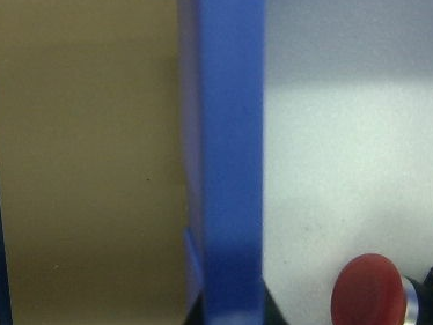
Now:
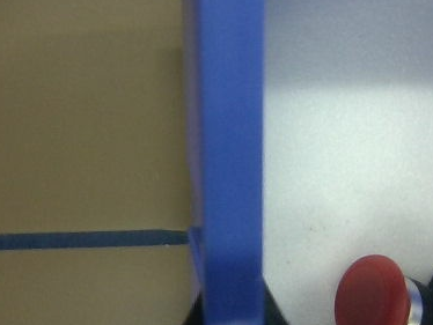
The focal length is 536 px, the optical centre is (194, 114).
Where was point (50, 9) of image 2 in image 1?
out of view
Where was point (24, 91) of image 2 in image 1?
out of view
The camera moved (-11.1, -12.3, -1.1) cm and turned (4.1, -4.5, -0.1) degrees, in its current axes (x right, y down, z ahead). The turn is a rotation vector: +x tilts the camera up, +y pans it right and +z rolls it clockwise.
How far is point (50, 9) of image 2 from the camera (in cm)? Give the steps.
Match in image 1: out of view, so can't triangulate
Depth ≈ 29.6 cm
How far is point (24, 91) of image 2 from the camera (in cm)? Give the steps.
Match in image 1: out of view, so can't triangulate
Depth ≈ 30.2 cm
